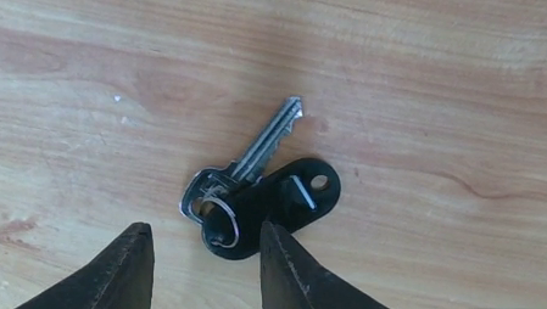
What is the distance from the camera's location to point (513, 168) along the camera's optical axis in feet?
0.580

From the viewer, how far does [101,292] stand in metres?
0.089

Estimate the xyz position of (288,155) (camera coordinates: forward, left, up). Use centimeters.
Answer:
(17.2, -0.4, 0.0)

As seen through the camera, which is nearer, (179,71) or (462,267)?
(179,71)

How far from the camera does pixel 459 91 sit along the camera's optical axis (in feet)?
0.558

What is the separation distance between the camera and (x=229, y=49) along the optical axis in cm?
16.3

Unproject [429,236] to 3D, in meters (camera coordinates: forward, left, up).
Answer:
(0.181, -0.051, -0.028)

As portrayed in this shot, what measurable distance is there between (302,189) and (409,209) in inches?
1.47

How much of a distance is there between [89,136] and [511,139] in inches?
5.31

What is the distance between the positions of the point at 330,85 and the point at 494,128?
0.174 ft

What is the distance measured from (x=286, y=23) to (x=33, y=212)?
0.106 meters

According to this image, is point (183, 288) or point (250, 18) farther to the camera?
point (183, 288)

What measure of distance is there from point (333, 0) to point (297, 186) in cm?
5.8

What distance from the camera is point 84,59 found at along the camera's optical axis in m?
0.161

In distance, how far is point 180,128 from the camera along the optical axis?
168mm

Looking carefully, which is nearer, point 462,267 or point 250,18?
point 250,18

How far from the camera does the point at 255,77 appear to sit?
0.166m

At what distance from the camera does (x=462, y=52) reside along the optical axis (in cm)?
16.8

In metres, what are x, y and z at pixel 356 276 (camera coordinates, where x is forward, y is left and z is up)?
(0.183, -0.028, -0.042)

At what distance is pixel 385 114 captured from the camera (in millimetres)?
171

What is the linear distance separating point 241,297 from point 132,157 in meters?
0.063
